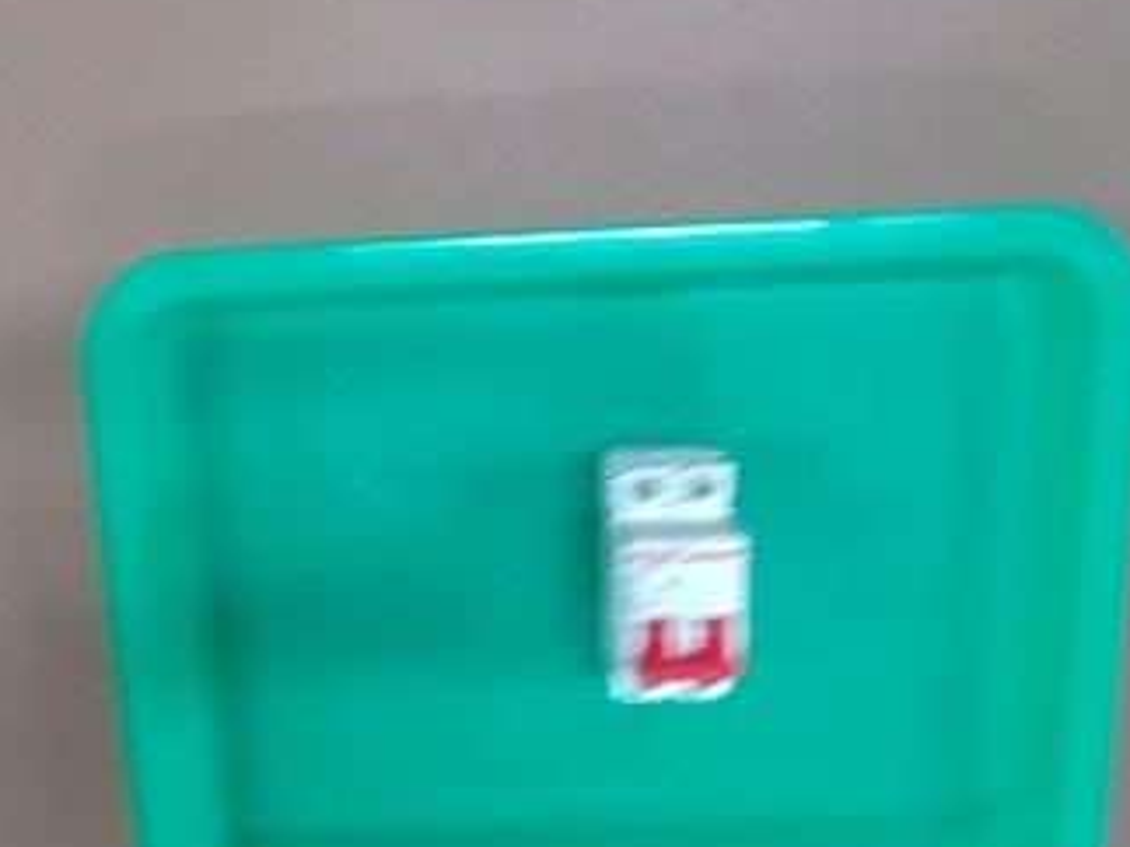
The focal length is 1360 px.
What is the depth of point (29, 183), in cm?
44.9
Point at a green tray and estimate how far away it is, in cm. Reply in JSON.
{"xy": [313, 684], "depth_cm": 49.0}
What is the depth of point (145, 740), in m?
0.473
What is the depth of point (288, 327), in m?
0.456
